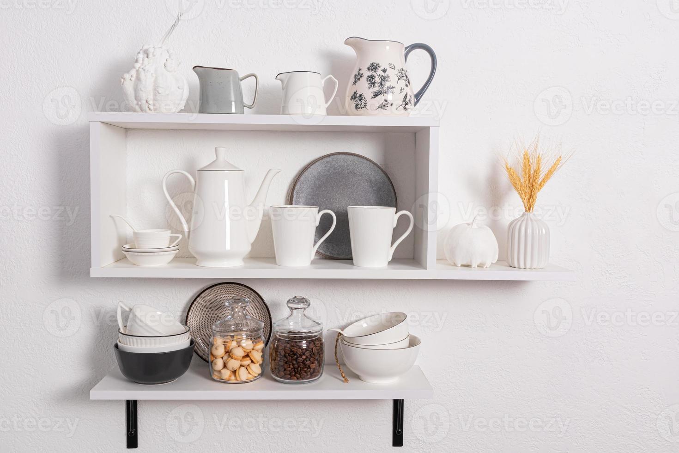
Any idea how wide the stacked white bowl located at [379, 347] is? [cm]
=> 14.9 cm.
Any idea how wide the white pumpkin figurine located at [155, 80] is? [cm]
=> 12.1 cm.
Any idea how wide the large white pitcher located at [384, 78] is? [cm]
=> 17.5 cm.
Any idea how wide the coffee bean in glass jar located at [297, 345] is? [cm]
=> 10.4 cm.
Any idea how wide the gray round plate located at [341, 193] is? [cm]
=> 21.3 cm.
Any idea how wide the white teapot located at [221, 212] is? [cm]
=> 22.2 cm.
